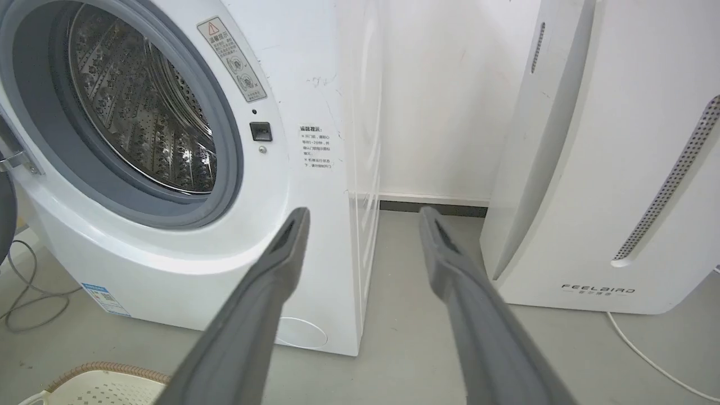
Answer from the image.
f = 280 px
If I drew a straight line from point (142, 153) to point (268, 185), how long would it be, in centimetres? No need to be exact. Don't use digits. forty-six centimetres
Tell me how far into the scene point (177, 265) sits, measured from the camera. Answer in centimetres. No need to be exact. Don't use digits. forty-seven centimetres
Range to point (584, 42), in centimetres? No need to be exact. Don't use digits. thirty-five centimetres
